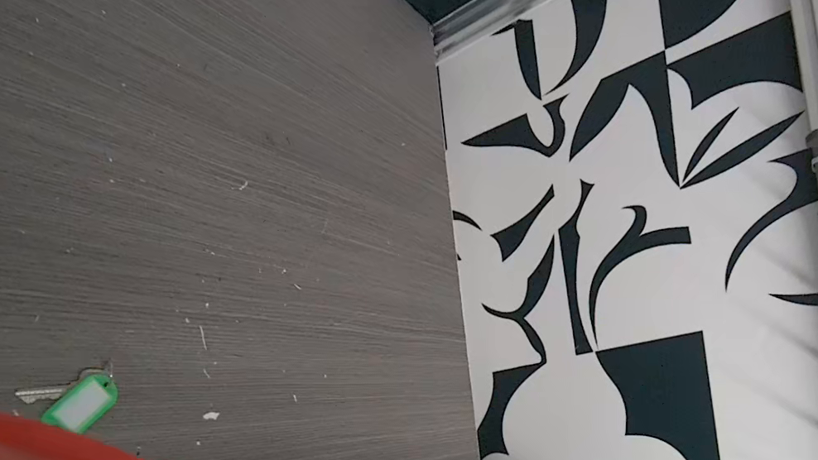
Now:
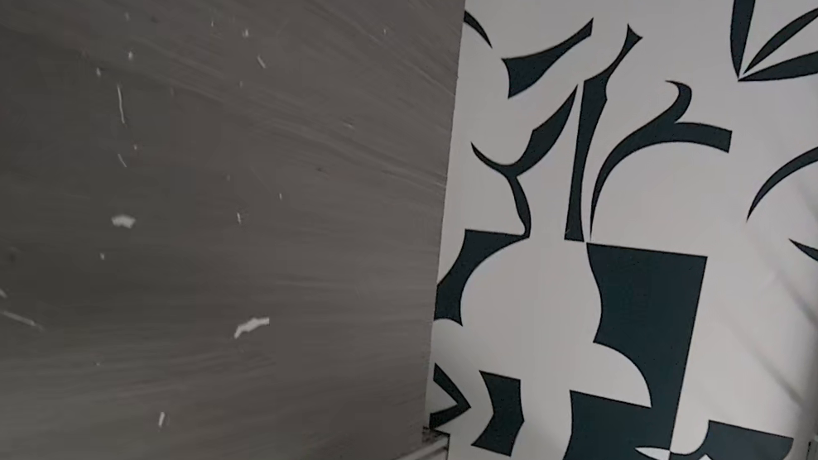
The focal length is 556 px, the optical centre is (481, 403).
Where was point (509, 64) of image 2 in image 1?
[497, 237]
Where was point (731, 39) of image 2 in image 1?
[664, 162]
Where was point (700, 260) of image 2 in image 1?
[697, 335]
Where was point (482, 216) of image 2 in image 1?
[503, 357]
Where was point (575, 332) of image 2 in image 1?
[607, 430]
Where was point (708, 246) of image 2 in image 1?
[700, 322]
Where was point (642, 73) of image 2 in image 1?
[602, 208]
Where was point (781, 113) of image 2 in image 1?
[724, 200]
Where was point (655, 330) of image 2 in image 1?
[678, 407]
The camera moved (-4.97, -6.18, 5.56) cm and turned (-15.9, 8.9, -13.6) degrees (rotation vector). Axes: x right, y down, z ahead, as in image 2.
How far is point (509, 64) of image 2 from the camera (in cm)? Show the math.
Match in image 1: (497, 237)
Lens distortion: small, but non-square pixels can throw off triangulation
Estimated depth ≈ 65.7 cm
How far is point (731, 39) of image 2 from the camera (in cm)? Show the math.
Match in image 1: (664, 162)
Lens distortion: small, but non-square pixels can throw off triangulation
Estimated depth ≈ 56.6 cm
